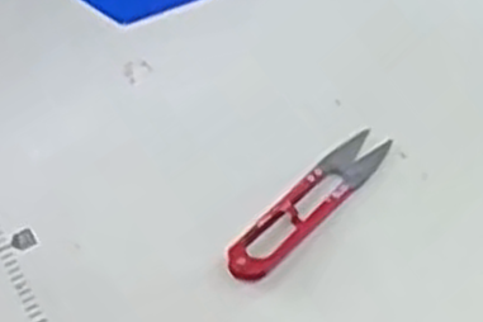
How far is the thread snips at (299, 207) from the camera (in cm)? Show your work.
Edge pixels: (239, 282), (385, 140)
Actual size ~ 10.4 cm
Size in the image = sqrt((385 - 239)**2 + (282 - 140)**2) = 204 px
Focal length ~ 990 px
Depth = focal length * actual size / size in the image = 990 * 10.4 / 204 = 50.5 cm
